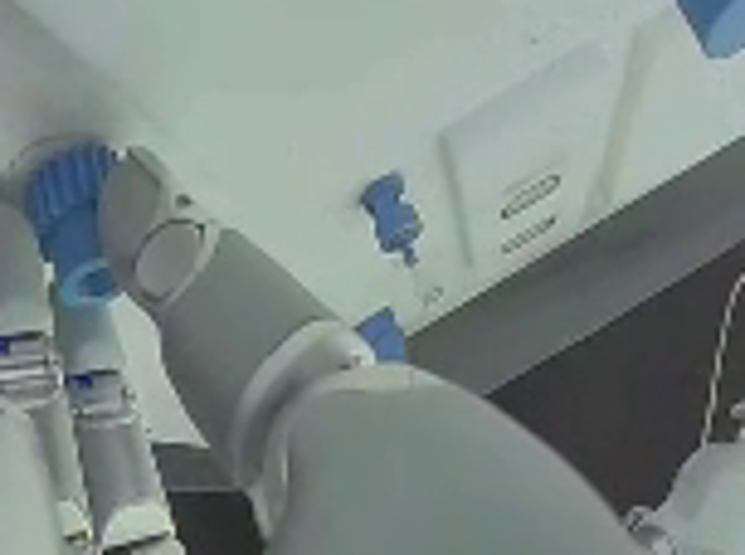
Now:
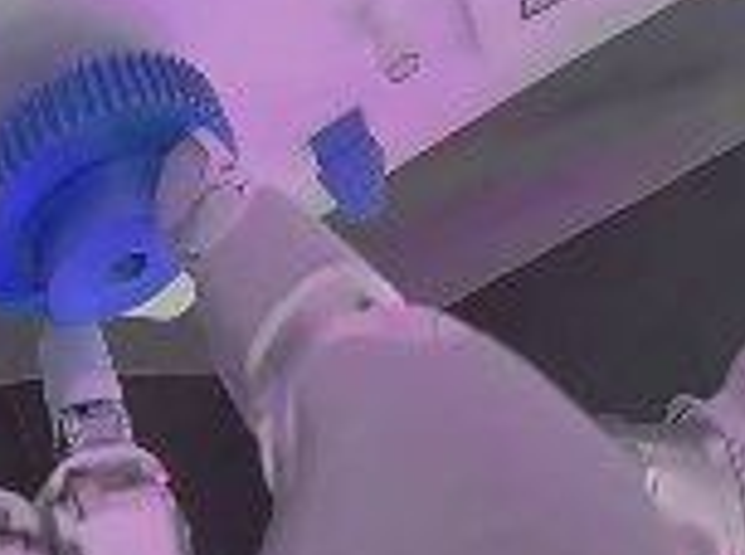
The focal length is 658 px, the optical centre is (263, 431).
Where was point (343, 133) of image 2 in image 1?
[378, 324]
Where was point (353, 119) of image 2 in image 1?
[384, 314]
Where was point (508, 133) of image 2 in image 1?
[487, 308]
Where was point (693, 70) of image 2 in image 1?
[629, 246]
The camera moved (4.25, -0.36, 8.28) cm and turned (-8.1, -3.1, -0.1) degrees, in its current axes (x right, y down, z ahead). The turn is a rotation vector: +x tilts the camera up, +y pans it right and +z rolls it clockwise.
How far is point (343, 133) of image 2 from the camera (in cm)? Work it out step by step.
Same point in image 1: (378, 324)
Lens distortion: too large to triangulate
Depth by eye ≈ 19.5 cm
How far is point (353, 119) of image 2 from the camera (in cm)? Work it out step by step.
Same point in image 1: (384, 314)
Lens distortion: too large to triangulate
Depth by eye ≈ 19.4 cm
